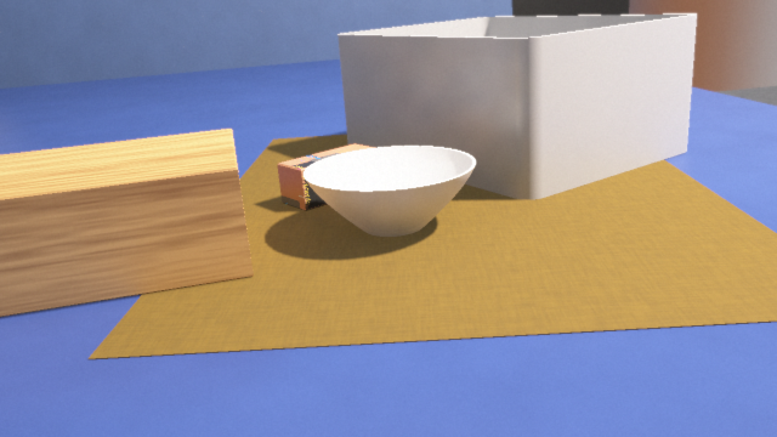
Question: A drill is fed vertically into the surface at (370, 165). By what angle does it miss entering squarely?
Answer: 54 deg

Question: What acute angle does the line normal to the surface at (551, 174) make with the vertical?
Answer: 90 deg

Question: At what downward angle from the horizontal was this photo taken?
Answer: 19 deg

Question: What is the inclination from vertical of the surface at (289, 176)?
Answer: 0 deg

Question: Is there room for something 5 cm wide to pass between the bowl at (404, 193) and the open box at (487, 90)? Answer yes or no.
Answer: no

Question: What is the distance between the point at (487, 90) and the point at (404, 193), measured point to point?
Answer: 11 cm

